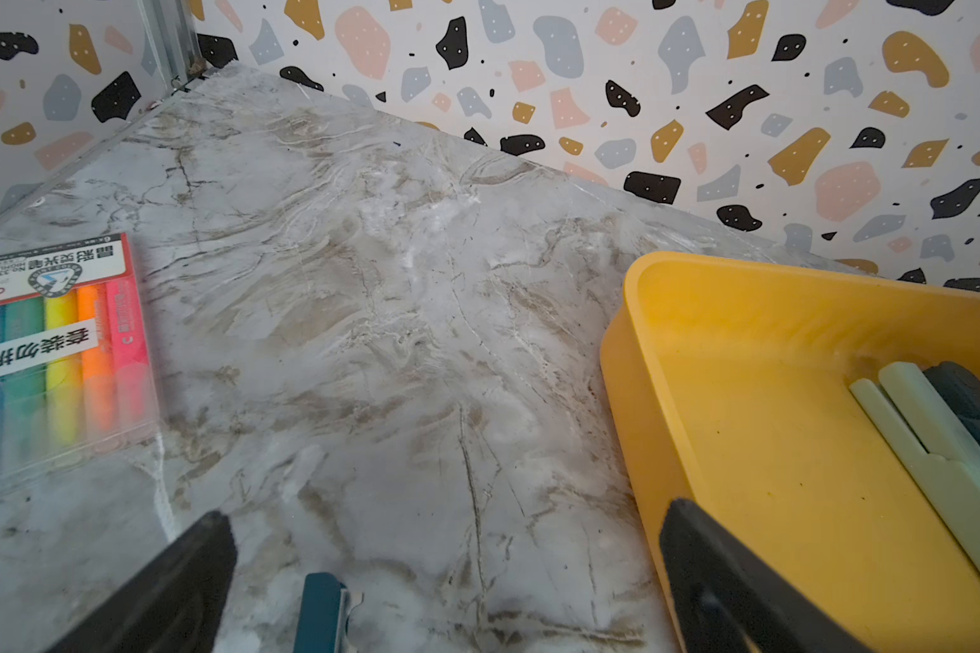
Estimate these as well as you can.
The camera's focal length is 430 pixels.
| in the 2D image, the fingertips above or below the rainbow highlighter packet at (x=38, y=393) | below |
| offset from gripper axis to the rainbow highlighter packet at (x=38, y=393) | left: 195mm, then down: 48mm |
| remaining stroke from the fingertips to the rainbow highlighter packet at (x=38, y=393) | 102mm |
